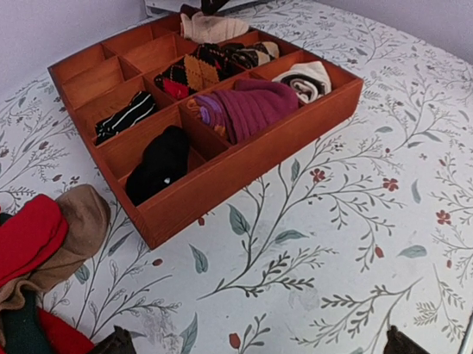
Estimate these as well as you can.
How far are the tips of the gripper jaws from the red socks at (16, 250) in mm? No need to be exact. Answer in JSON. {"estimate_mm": 216}
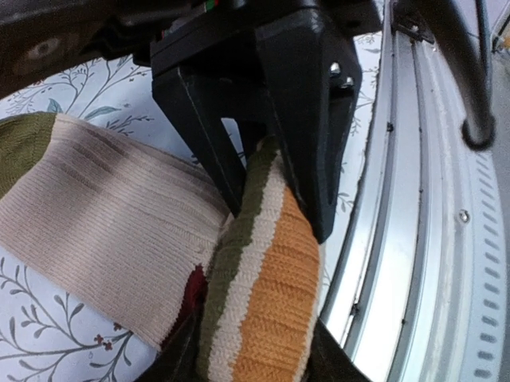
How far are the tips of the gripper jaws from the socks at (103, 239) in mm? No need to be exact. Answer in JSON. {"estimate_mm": 76}
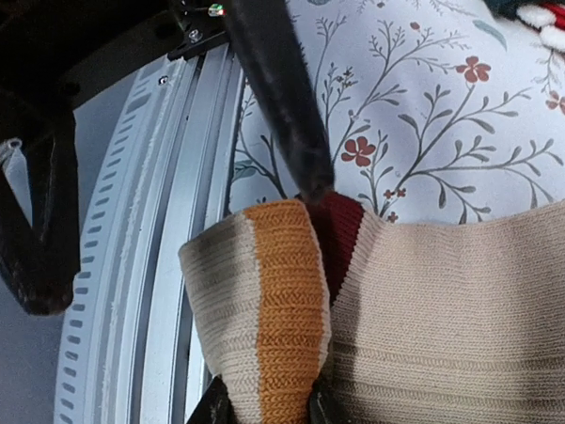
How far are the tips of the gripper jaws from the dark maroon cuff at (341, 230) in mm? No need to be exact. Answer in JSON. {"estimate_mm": 57}
